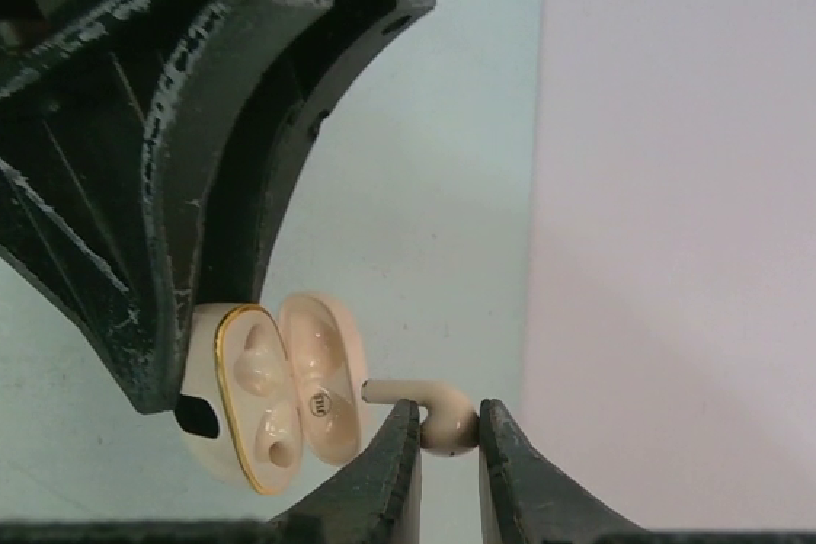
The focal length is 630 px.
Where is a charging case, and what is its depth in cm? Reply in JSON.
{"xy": [268, 403], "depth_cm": 16.7}
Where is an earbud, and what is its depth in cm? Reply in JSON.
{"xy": [448, 426], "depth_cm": 14.0}
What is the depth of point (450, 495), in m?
0.683
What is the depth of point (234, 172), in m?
0.154
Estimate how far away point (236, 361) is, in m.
0.157
